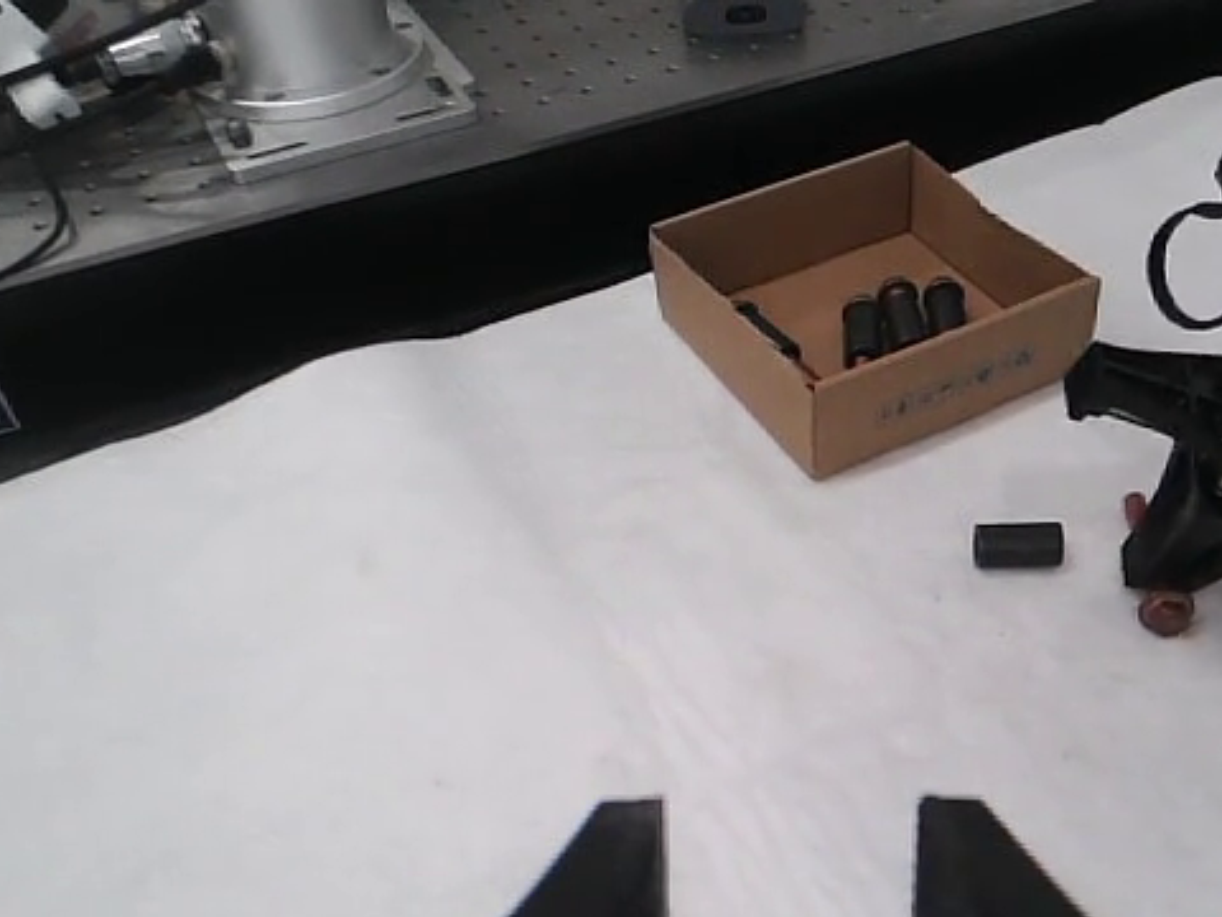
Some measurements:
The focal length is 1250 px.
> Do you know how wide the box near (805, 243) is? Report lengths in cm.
16 centimetres.
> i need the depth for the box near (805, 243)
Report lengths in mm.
620 millimetres.
